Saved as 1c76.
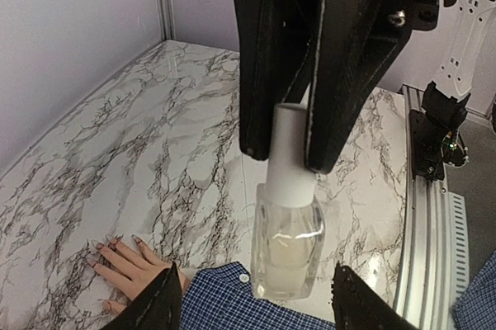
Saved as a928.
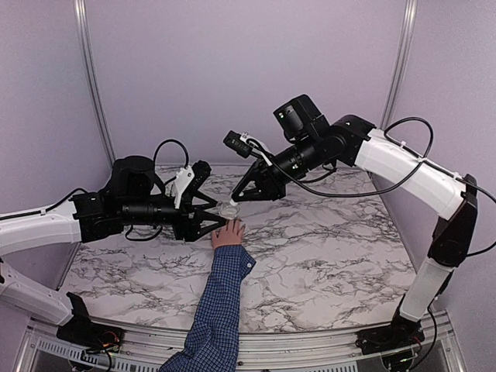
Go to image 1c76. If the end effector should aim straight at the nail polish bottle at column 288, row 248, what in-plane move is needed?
0.4 inches to the right, then 0.7 inches up
